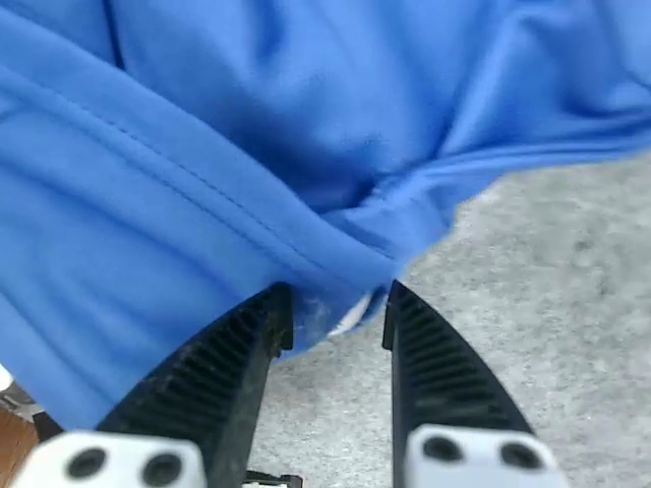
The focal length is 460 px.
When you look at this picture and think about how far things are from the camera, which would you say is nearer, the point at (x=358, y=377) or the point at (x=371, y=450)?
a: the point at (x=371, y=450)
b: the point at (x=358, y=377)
b
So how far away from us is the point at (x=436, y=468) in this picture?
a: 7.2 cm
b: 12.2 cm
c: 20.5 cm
a
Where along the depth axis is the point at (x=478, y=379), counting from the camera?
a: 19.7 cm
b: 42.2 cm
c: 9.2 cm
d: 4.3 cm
c
